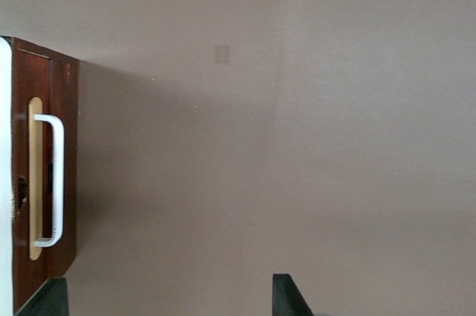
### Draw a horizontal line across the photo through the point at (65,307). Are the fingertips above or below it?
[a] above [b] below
a

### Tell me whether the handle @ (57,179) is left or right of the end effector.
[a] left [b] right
a

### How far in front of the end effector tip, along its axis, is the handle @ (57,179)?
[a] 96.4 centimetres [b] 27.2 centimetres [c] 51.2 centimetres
b

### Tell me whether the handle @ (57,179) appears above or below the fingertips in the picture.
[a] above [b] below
a

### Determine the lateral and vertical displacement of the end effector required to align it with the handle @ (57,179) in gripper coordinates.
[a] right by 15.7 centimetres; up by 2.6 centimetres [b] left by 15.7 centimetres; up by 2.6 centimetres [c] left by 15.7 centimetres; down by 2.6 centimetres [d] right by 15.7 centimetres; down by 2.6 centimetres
c

